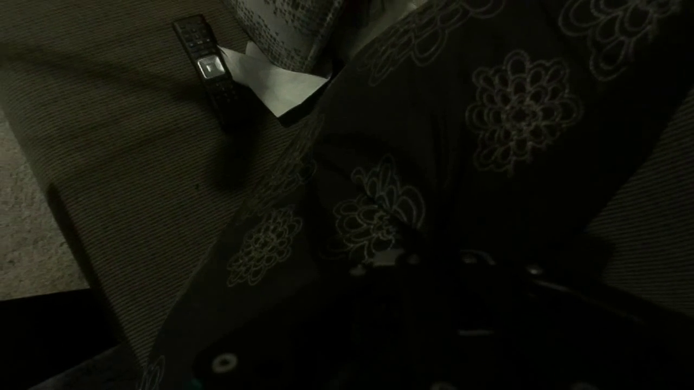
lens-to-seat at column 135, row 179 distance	58cm
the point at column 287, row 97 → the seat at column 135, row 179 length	26cm
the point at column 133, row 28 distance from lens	63cm
